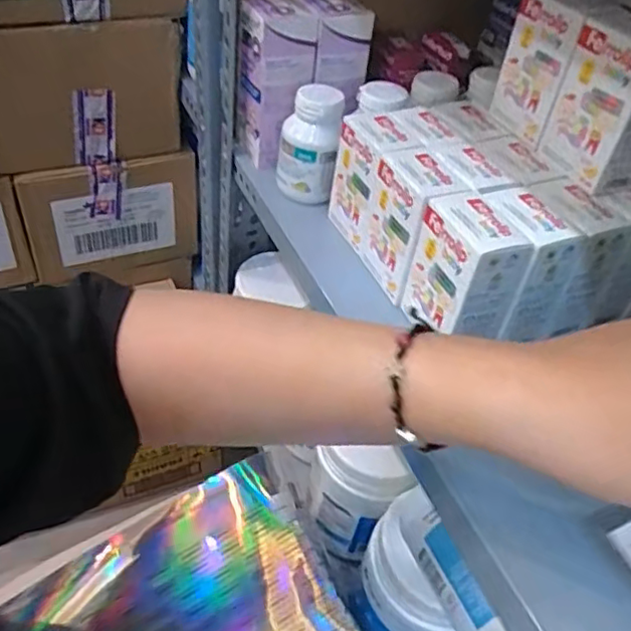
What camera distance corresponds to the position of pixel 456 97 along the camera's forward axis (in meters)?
0.50

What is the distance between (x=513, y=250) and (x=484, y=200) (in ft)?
0.15

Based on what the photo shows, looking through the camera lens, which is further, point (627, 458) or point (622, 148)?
point (622, 148)

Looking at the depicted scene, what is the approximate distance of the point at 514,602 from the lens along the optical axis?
326 millimetres

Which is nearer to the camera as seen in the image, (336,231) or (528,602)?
(528,602)

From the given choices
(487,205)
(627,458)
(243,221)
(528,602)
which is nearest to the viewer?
(627,458)

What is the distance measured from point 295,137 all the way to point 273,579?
33.8cm

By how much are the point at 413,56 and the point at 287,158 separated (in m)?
0.16

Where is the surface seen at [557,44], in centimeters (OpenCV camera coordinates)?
(15.6, -17.7, 39.9)

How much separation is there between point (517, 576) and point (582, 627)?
0.111ft

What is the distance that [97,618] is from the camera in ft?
1.47

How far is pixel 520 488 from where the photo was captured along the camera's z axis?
0.35m

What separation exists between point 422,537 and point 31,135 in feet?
1.82

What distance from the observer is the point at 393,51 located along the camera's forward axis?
0.54 metres

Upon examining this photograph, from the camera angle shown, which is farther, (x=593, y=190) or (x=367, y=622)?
(x=367, y=622)

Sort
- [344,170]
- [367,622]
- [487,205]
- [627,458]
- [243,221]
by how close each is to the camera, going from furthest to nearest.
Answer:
[243,221]
[367,622]
[344,170]
[487,205]
[627,458]

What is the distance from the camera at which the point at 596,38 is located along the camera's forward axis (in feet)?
1.21

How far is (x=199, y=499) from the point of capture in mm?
485

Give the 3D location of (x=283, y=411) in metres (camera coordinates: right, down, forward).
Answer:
(-0.015, 0.043, 0.285)

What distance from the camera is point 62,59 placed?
1.965ft

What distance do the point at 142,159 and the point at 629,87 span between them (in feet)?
1.75

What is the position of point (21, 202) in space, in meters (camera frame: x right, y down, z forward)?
(-0.344, -0.133, 0.684)

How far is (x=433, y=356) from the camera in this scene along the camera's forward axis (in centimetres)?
25.2
